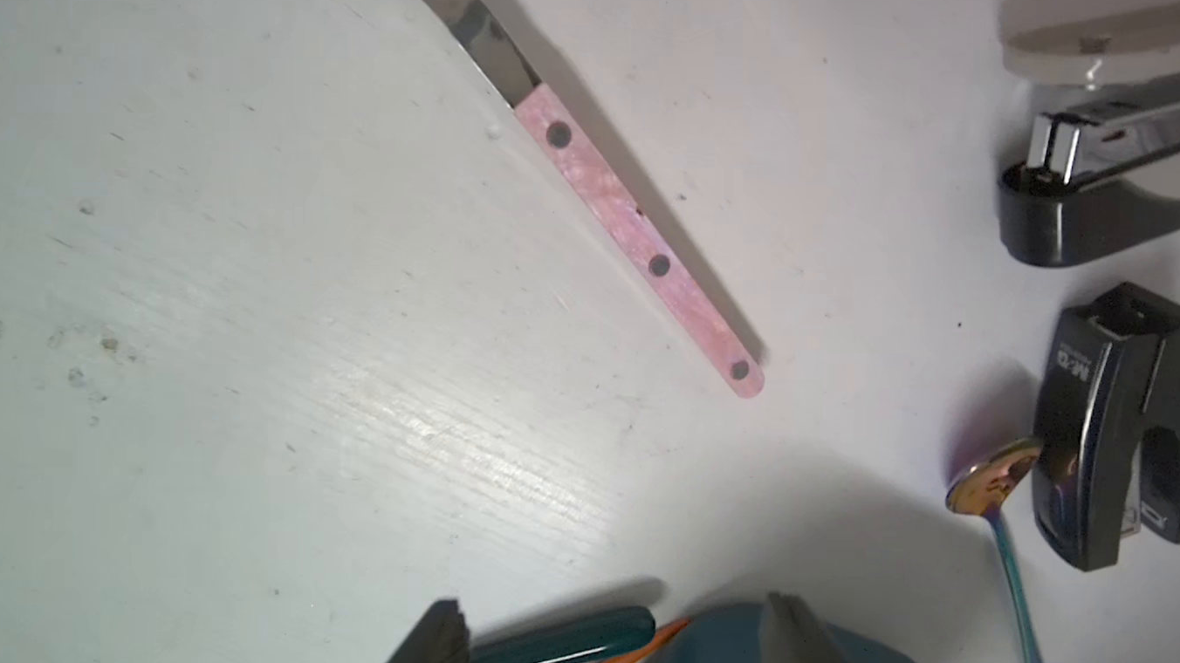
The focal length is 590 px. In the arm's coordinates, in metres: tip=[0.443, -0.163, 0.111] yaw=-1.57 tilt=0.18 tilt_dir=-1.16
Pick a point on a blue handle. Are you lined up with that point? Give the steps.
Blue handle: pixel (610, 633)
Where the gripper would land: (572, 337)
Gap right in the picture ≈ 0.009 m
Gap up in the picture ≈ -0.115 m
Picture right, in the arm's axes = (cos(yaw), sin(yaw)) = (cos(-1.57), sin(-1.57)) = (0.001, -1.000)
Picture up, in the arm's axes = (-sin(yaw), cos(yaw)) = (1.000, 0.001)
Move = gap right · picture right + gap up · picture up = 0.009 · (0.001, -1.000) + (-0.115) · (1.000, 0.001) = (-0.115, -0.009) m
New position = tip + move = (0.443, -0.163) + (-0.115, -0.009) = (0.328, -0.172) m
Length of the move = √((-0.115)² + (-0.009)²) = 0.115 m
Lined up (within 0.02 m)? 0.115 ≥ 0.02, so no
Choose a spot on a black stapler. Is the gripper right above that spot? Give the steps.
Black stapler: pixel (1122, 397)
Where the gripper would land: (572, 337)
Gap right in the picture ≈ 0.181 m
Gap up in the picture ≈ -0.024 m
Picture right, in the arm's axes = (cos(yaw), sin(yaw)) = (cos(-1.57), sin(-1.57)) = (0.001, -1.000)
Picture up, in the arm's axes = (-sin(yaw), cos(yaw)) = (1.000, 0.001)
Move = gap right · picture right + gap up · picture up = 0.181 · (0.001, -1.000) + (-0.024) · (1.000, 0.001) = (-0.024, -0.181) m
New position = tip + move = (0.443, -0.163) + (-0.024, -0.181) = (0.419, -0.344) m
Length of the move = √((-0.024)² + (-0.181)²) = 0.183 m
Lined up (within 0.02 m)? 0.183 ≥ 0.02, so no
